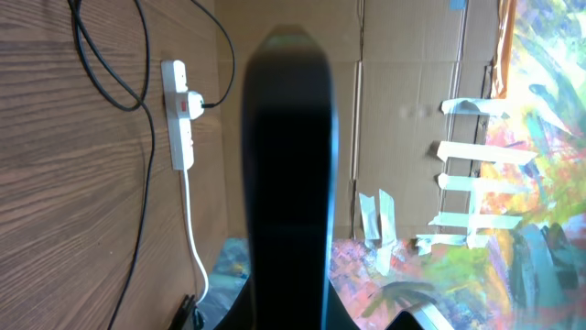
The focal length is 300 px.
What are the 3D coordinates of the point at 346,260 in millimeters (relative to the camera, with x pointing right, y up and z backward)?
(192, -347, -1083)

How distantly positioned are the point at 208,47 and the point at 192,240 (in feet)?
1.686

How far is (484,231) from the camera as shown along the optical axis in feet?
3.463

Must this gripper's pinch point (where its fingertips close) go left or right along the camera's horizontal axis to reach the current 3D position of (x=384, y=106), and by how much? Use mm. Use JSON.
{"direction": "right", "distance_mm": 290}

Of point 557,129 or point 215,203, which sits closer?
point 215,203

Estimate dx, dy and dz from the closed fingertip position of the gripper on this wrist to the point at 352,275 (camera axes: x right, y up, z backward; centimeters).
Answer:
(21.6, -37.2, -100.3)

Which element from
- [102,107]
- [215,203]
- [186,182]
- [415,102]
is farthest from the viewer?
[415,102]

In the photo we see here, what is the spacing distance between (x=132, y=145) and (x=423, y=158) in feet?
2.856

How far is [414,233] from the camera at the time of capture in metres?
1.058

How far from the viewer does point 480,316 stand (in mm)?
1137

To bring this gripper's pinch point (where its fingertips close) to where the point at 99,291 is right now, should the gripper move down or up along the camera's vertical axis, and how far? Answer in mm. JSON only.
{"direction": "down", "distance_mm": 121}

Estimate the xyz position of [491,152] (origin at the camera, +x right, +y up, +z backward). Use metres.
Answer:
(0.658, 0.043, -0.984)

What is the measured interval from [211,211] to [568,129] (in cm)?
116.3

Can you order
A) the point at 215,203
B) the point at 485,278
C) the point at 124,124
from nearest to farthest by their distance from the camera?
the point at 124,124, the point at 215,203, the point at 485,278

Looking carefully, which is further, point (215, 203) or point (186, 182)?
point (215, 203)

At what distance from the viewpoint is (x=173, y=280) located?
0.584 meters

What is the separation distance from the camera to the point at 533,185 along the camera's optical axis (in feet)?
3.324

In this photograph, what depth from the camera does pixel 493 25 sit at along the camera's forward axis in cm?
89.0

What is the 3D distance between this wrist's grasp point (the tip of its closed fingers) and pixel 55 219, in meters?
0.312

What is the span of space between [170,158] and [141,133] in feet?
0.369

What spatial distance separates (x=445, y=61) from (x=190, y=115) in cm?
79.2

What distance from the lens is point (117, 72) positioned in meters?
0.399

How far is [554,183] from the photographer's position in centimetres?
101.1

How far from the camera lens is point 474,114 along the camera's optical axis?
0.954m

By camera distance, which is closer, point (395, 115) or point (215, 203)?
point (215, 203)

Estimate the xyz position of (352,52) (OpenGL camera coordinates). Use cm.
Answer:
(18.0, 34.8, -91.6)

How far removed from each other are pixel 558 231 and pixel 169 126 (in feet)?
4.317
